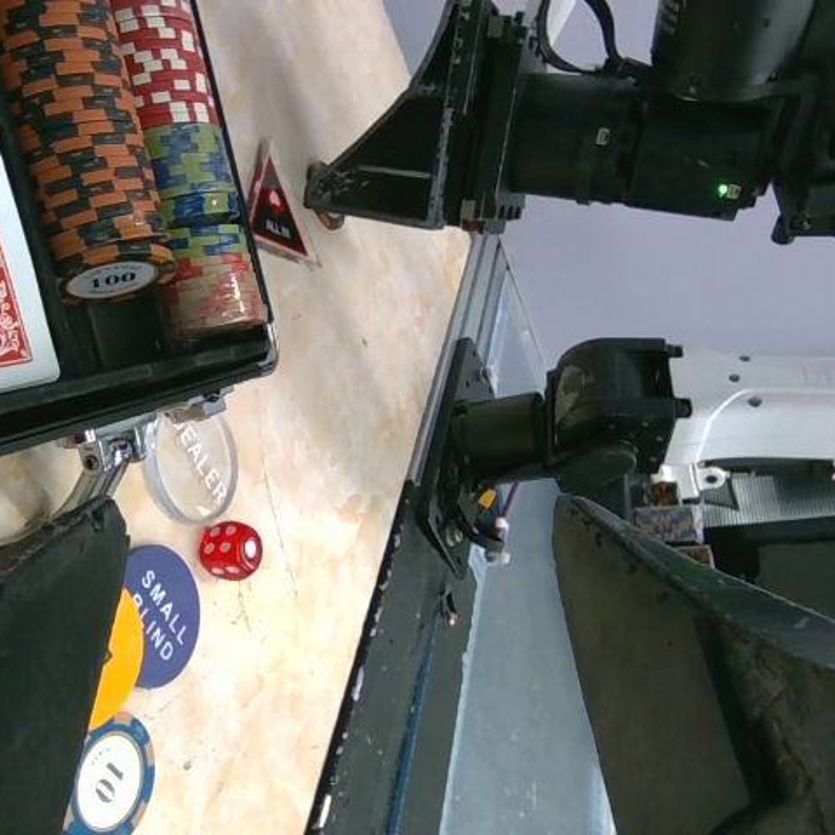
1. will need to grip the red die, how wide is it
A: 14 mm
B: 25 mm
B
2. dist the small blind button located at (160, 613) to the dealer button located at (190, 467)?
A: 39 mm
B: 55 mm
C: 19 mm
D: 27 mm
B
